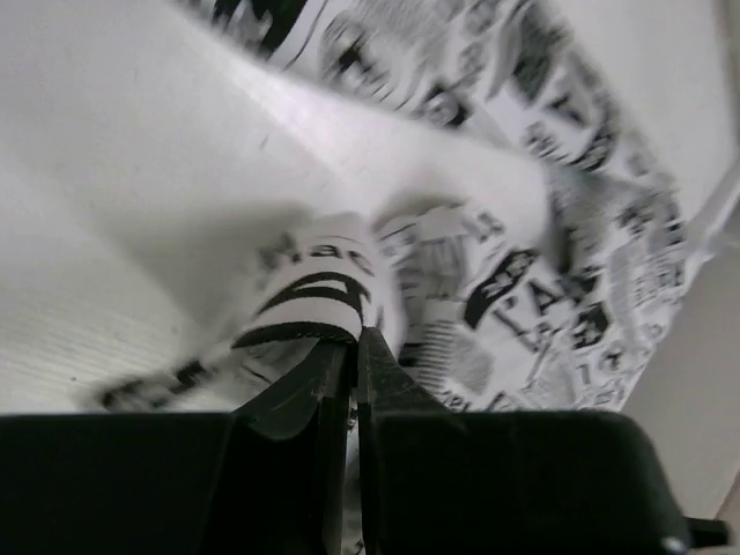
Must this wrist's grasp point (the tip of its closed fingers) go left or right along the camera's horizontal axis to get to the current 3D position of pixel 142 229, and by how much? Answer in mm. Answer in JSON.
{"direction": "left", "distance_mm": 104}

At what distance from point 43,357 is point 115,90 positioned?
125 mm

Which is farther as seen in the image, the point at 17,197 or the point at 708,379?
the point at 708,379

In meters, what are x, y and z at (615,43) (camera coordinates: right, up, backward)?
(0.212, 0.211, -0.392)

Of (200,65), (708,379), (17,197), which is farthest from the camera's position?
(708,379)

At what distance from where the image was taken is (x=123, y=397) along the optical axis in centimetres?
23.3

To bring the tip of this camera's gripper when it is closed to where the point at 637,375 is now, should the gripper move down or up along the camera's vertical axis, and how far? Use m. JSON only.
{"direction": "down", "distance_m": 0.108}

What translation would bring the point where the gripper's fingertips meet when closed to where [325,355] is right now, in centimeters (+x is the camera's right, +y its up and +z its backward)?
(-0.6, -0.1, 3.8)

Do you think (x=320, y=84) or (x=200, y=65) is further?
(x=320, y=84)

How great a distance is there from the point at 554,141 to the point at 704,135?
35.0 cm

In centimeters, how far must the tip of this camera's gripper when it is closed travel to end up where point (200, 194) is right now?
12.6

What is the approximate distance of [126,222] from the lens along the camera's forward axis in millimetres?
209

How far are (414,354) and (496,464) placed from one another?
312 mm

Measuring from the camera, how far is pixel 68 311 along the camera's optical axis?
207 millimetres

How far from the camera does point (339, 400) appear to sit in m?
0.10

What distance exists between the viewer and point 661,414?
0.72 meters

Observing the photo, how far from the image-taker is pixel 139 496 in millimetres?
30

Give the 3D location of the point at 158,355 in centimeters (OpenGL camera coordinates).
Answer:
(-11.3, -3.8, -23.8)

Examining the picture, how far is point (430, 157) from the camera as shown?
305mm

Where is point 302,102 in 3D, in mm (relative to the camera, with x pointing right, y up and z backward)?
(-38, 97, -241)

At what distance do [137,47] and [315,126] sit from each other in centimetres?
9.1

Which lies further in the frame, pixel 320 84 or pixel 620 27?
pixel 620 27

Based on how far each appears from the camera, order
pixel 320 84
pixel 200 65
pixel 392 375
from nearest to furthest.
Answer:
pixel 392 375 < pixel 200 65 < pixel 320 84

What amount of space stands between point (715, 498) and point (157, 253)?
2.641 feet

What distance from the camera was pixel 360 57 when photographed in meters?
0.25

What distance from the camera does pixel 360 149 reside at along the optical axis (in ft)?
0.89

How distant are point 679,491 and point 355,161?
2.387 ft
